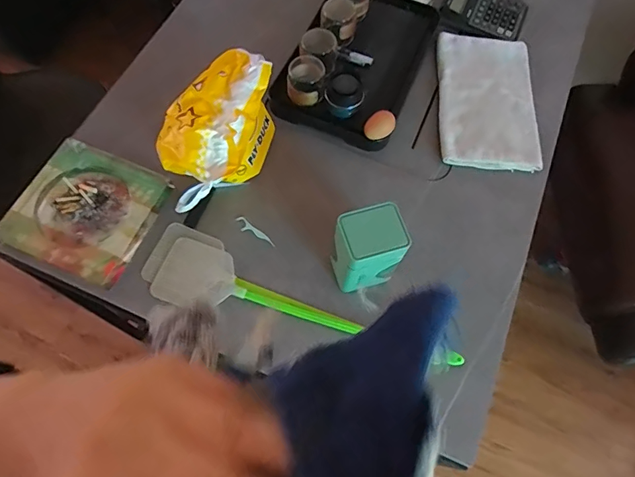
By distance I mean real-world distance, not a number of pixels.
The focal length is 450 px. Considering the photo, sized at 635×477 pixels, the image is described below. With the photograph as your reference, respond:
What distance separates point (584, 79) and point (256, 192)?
1.106 meters

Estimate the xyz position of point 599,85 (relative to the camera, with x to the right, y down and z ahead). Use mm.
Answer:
(827, -447, 1324)

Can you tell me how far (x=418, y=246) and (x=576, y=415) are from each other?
114.4cm

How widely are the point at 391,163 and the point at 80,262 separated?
1.793 ft

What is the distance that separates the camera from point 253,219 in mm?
777

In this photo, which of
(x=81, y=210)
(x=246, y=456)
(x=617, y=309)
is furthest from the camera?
(x=617, y=309)

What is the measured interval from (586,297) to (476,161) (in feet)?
2.127

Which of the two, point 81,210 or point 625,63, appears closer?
point 81,210

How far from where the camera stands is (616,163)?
4.388 feet

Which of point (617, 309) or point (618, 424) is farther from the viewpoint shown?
point (618, 424)

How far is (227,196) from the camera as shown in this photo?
2.519 feet

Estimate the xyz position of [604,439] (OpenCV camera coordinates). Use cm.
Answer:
(94.0, 65.8, 148.1)

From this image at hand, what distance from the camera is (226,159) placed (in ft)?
2.247

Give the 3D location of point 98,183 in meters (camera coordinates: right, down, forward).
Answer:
(-0.375, -0.095, 0.773)

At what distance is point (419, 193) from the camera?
805mm

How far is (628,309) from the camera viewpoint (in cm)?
114.4

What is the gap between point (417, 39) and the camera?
91.3 centimetres

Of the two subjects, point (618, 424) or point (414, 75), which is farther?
point (618, 424)

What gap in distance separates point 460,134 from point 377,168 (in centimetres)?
17.5

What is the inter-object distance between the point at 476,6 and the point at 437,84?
0.226 meters

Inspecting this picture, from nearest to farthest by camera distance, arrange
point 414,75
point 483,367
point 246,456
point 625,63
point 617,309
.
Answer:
point 246,456, point 483,367, point 414,75, point 617,309, point 625,63

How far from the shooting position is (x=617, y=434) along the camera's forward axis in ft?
4.882

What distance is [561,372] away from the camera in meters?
1.498
